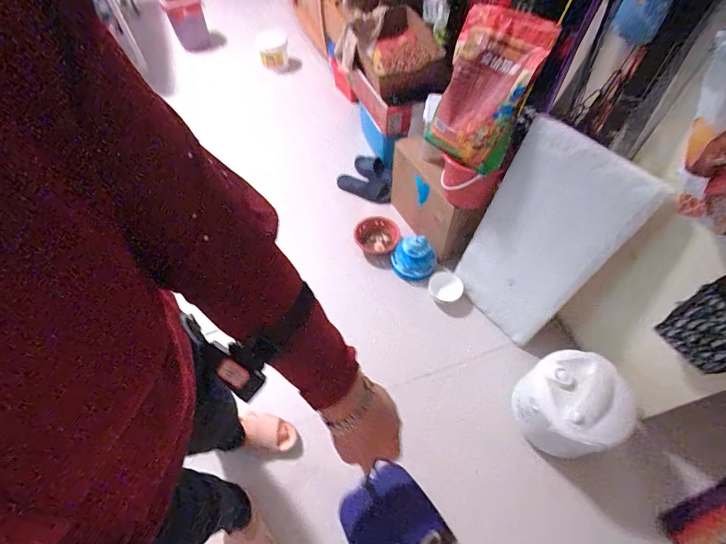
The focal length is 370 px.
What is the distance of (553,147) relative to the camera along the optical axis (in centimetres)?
93.2

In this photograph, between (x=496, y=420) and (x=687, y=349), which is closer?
(x=687, y=349)

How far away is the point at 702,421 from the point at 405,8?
1.906m

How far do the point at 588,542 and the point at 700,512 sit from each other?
0.342 m

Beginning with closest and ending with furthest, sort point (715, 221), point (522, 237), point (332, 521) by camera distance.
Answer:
point (715, 221) → point (332, 521) → point (522, 237)

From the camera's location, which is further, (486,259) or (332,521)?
(486,259)

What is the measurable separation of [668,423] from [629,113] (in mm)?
1054

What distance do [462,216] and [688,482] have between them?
3.473ft

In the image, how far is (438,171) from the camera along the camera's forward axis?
47.99 inches

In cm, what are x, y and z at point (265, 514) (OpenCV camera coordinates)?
(-27.9, 69.6, 105.1)

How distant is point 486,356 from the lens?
1.332m

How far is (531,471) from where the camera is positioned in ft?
3.778

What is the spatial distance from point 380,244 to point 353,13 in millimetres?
1195

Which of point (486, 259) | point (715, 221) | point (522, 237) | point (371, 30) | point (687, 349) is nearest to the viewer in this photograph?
point (715, 221)

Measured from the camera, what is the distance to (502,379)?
4.179 feet

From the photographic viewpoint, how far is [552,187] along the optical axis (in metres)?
1.038

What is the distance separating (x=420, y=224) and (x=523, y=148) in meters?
0.555

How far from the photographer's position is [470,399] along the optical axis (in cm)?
129.5

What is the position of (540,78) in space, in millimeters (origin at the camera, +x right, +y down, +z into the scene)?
(552, -601, 1139)

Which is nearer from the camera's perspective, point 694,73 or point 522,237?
point 694,73

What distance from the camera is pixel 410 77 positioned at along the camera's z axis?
1.304 metres

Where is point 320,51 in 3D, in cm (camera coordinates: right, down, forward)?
(-26.7, -140.2, 233.1)

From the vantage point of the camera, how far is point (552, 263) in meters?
1.205
